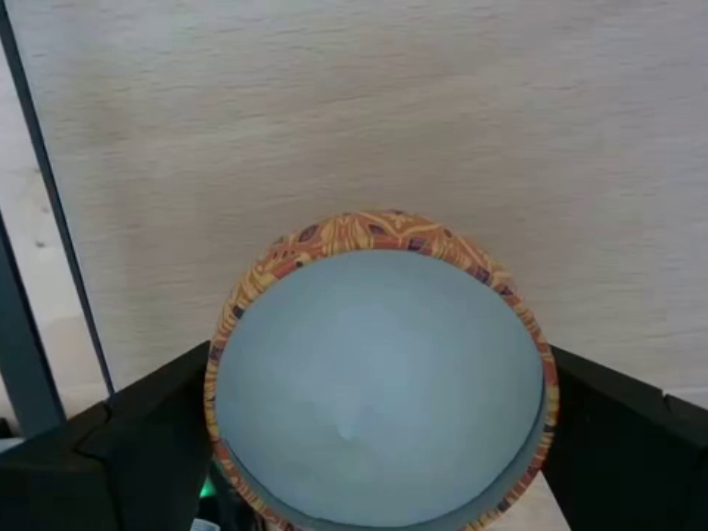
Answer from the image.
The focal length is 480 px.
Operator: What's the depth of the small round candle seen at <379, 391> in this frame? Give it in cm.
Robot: 8.5cm.
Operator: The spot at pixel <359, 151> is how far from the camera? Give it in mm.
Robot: Looks like 115mm.
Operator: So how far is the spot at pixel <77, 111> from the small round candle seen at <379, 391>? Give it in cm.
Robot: Approximately 9.7cm.
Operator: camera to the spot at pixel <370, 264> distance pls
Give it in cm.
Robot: Its depth is about 8.0cm.
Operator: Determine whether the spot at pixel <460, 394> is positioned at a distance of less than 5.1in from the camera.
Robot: Yep.
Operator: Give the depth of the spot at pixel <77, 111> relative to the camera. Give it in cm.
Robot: Looks like 11.1cm.
